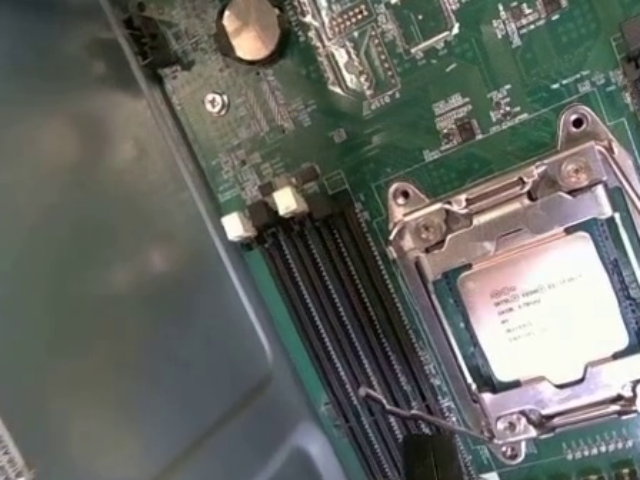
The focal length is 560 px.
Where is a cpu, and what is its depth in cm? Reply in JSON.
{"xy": [545, 306], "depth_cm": 17.0}
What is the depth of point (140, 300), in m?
0.16
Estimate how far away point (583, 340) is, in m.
0.17
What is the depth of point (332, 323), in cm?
19.7
